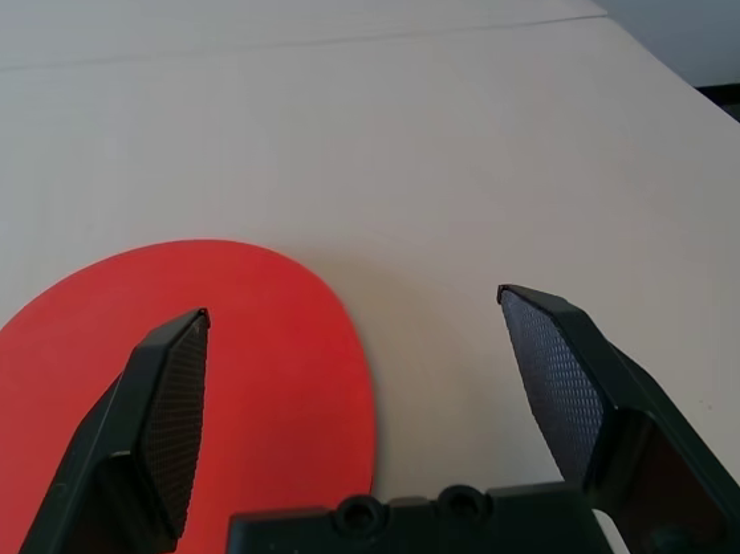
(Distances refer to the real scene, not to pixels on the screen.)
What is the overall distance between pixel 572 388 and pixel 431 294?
0.456ft

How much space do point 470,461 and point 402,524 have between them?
0.137 meters

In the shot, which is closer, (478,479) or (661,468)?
(661,468)

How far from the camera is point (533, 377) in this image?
0.116 m

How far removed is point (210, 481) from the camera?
172mm

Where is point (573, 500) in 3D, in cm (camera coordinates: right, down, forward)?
(2.6, 2.8, 6.6)

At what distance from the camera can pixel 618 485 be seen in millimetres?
92

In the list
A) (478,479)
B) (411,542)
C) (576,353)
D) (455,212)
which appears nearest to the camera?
(411,542)

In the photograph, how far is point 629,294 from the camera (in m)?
0.249

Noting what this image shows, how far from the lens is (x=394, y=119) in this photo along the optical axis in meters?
0.320

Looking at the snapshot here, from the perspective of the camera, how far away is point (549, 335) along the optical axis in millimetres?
107

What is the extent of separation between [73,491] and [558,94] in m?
0.364

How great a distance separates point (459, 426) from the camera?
7.82 inches

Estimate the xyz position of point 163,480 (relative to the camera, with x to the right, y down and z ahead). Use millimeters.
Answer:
(-36, 35, 88)

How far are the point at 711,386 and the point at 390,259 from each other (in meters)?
0.147

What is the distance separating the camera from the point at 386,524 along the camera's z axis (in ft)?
0.208

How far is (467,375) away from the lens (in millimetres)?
212

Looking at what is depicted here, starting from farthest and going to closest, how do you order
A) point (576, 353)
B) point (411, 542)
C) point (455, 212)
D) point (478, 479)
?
point (455, 212), point (478, 479), point (576, 353), point (411, 542)

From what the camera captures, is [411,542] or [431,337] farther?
[431,337]

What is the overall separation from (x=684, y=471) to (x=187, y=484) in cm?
8.6

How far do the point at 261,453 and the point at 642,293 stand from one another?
0.189m

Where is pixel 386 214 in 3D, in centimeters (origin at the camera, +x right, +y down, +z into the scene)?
(0.8, -3.2, 26.5)

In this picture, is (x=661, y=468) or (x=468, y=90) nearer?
(x=661, y=468)
